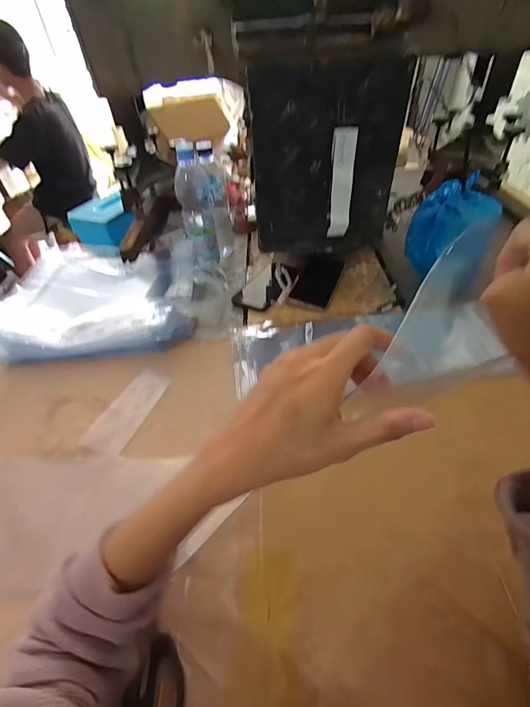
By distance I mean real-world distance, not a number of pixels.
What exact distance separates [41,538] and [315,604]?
1.013ft

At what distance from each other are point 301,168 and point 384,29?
16.5 centimetres

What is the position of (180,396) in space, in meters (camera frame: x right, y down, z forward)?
(-0.128, 0.065, 0.522)

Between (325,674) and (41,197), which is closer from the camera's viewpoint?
(325,674)

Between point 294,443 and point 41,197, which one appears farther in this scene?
point 41,197

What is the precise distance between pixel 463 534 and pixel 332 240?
1.419 feet

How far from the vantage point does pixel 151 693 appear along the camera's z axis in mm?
285

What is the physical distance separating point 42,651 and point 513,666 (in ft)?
1.168

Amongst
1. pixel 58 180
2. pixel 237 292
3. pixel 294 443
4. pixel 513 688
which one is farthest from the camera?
pixel 58 180

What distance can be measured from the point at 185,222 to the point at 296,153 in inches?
12.86

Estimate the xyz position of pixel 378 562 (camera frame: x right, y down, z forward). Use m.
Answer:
(0.111, 0.204, 0.338)

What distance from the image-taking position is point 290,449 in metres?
0.194

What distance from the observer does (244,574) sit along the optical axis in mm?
344

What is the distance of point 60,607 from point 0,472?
0.281 metres

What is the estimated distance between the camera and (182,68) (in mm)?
627

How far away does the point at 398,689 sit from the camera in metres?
0.280

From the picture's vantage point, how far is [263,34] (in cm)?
39.1

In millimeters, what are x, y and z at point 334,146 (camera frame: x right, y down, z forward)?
(93, -278, 464)

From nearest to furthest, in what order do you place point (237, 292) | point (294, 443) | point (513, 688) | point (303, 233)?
point (294, 443) → point (513, 688) → point (303, 233) → point (237, 292)

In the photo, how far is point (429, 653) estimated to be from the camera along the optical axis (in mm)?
290

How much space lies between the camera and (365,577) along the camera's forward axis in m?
0.332

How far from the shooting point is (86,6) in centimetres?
54.7

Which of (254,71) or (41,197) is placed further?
(41,197)
